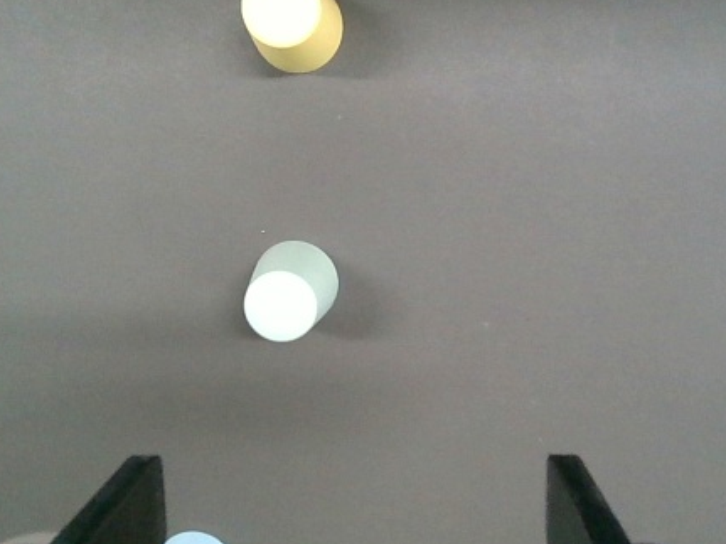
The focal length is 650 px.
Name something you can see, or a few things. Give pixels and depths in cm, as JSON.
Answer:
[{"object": "dark table", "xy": [651, 229], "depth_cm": 56.3}, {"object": "pale green cup", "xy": [290, 290], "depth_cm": 49.7}]

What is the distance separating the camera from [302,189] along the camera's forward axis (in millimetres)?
571

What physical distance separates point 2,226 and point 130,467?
0.528m

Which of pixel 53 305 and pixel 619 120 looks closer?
pixel 619 120

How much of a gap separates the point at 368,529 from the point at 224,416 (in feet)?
0.576

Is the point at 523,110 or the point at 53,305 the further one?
the point at 53,305

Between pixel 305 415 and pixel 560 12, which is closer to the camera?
pixel 560 12

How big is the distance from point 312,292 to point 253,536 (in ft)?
0.934

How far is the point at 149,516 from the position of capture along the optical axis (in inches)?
5.78

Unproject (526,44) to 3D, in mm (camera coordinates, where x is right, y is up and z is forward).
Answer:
(138, 192, 537)

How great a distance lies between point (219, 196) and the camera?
0.576 metres

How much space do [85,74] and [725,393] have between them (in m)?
0.638

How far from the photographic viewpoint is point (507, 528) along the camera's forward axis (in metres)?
0.627

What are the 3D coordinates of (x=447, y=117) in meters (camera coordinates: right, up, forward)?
(0.072, 0.133, 0.552)

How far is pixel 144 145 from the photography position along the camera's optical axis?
22.45 inches

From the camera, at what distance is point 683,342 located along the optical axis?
582mm

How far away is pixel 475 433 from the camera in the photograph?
609mm

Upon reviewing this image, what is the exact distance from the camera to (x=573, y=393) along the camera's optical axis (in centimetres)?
59.6
